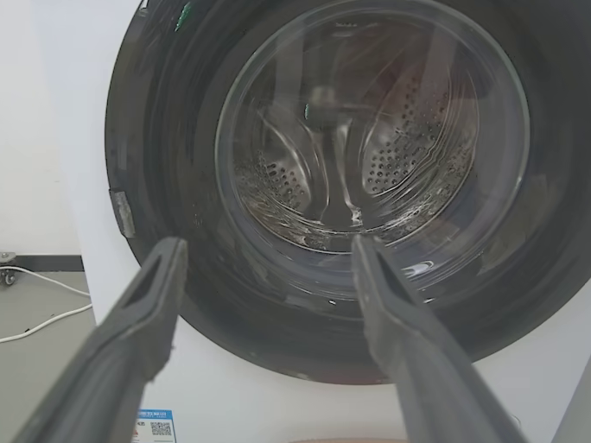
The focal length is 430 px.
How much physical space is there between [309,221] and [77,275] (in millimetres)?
889

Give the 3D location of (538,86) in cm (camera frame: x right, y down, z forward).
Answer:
(21.3, -11.9, 38.0)

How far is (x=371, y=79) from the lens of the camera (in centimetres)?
42.0

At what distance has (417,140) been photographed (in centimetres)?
46.0

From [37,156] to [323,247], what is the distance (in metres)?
0.846

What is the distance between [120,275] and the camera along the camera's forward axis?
18.17 inches

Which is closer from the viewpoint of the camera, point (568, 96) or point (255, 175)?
point (568, 96)

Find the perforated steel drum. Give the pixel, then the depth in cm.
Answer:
(409,140), 46.0 cm

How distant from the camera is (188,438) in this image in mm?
584

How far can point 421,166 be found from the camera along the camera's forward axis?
477 mm

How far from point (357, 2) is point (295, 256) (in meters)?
0.277

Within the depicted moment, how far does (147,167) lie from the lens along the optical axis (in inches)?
15.28

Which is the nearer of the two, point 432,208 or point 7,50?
point 432,208

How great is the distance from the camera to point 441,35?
1.260ft

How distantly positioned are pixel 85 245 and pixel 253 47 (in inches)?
10.69

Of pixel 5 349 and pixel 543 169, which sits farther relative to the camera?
pixel 5 349

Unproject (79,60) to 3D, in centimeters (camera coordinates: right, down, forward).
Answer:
(-19.3, -14.4, 37.0)

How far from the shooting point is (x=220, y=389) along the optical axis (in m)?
0.543
